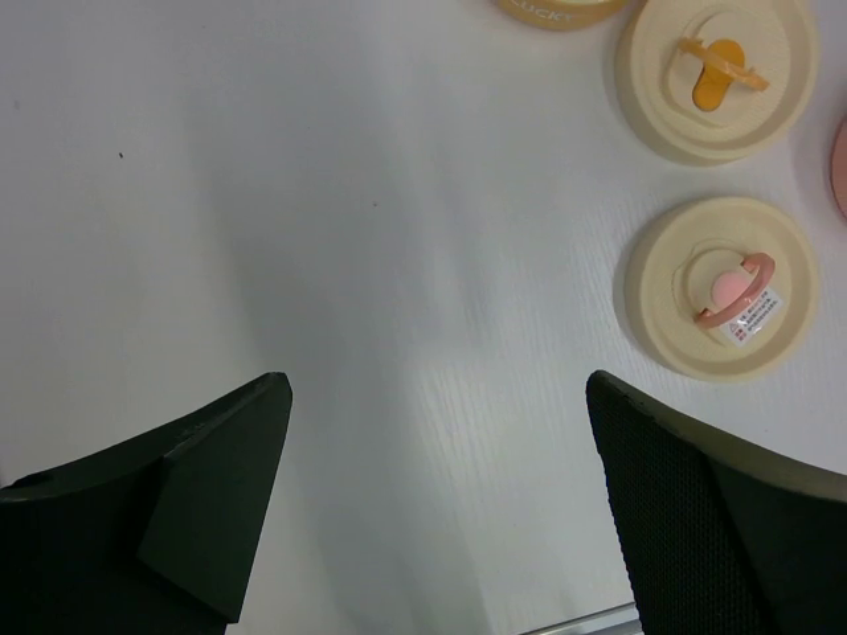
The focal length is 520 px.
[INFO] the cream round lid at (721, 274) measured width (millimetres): 121
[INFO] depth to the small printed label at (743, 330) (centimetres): 31.6
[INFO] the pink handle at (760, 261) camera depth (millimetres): 302
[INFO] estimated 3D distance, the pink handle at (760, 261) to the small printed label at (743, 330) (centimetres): 4.3
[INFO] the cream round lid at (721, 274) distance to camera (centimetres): 31.2
